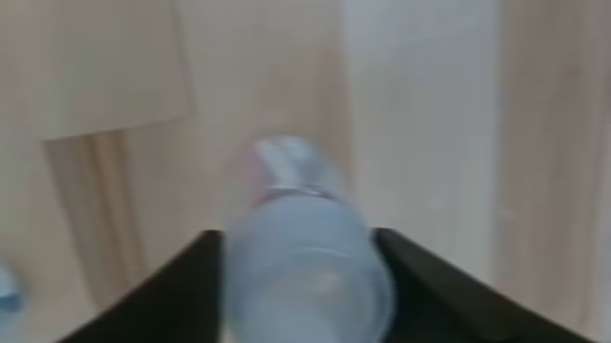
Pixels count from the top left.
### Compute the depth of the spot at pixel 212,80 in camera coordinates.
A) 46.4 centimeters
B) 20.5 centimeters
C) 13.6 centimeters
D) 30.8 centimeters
C

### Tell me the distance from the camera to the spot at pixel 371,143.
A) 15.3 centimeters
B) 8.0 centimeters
A

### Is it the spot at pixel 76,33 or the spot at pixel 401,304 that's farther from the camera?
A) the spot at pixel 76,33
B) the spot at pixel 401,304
A

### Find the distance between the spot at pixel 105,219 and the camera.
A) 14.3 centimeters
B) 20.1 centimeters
A

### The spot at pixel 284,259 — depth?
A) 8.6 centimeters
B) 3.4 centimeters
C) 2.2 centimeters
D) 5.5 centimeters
A

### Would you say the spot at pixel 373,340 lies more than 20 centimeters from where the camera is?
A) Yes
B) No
B

